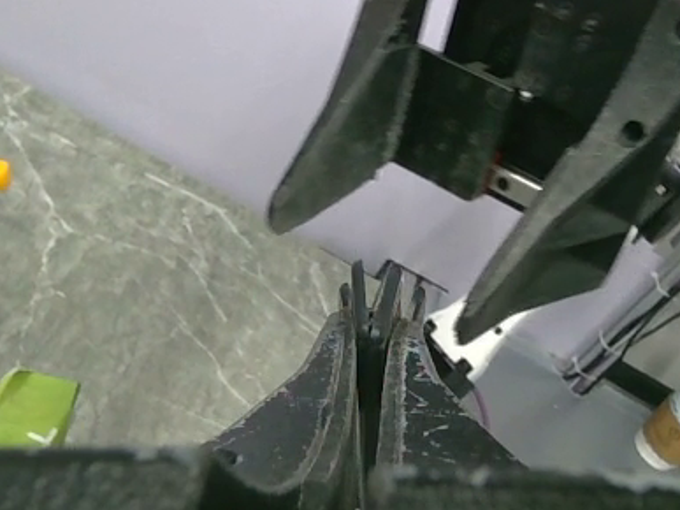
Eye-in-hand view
estimated depth of the spot at column 99, row 152 = 827 mm
range to the spot at column 649, row 67 = 195 mm
farther item, the spot at column 192, row 180 vs the spot at column 108, row 240 = the spot at column 192, row 180
closest between the spot at column 649, row 250 and the spot at column 410, row 505 = the spot at column 410, row 505
distance from camera to the spot at column 28, row 182 = 743 mm
